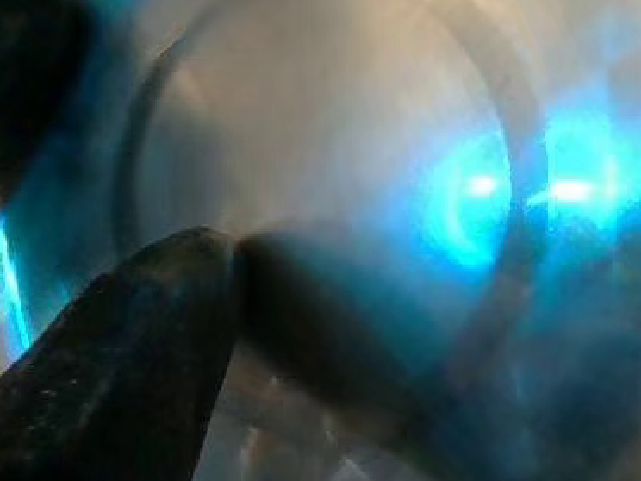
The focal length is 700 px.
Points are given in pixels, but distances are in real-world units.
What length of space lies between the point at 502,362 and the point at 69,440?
0.053 meters

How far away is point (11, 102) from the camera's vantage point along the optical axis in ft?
0.401

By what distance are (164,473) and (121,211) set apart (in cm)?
6.2

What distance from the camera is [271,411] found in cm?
10.6

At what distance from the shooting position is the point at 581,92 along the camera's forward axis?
0.282 feet

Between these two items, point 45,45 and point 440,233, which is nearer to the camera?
point 440,233

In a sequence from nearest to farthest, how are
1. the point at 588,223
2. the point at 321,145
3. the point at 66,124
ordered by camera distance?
the point at 588,223 < the point at 321,145 < the point at 66,124

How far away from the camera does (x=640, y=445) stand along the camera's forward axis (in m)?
0.081

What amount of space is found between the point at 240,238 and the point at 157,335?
0.039 m

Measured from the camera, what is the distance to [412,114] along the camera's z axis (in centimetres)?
9.5

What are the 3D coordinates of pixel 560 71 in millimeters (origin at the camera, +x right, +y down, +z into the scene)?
(32, -22, 88)

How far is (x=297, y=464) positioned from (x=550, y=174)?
0.057 meters

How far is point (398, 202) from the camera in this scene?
0.097 metres

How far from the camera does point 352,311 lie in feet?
0.322

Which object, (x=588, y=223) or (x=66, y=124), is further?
(x=66, y=124)

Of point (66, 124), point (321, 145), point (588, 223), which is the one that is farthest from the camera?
point (66, 124)

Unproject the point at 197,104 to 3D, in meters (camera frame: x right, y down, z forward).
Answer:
(-0.020, -0.023, 0.117)

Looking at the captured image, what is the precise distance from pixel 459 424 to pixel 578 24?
5.5cm

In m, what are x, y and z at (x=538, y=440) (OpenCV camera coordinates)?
(0.028, 0.026, 0.087)

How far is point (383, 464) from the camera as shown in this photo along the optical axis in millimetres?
99

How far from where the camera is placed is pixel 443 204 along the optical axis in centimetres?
9.2
